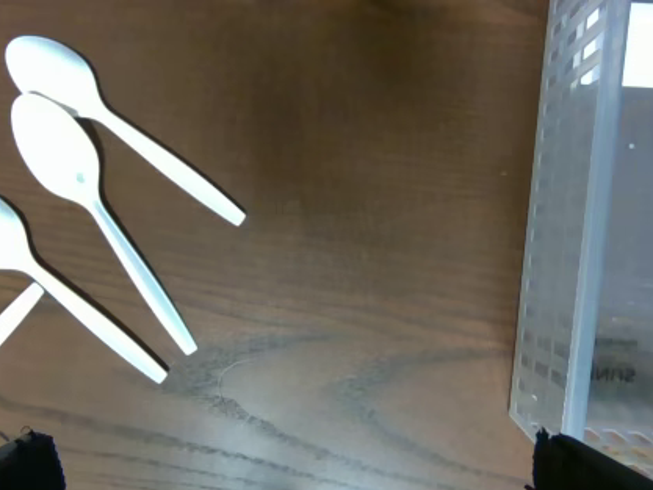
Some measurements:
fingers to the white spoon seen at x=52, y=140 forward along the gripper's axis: 217 mm
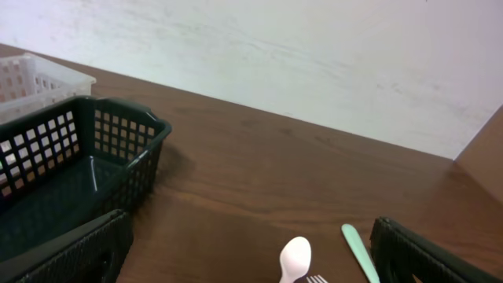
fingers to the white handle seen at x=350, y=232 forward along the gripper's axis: 187 mm
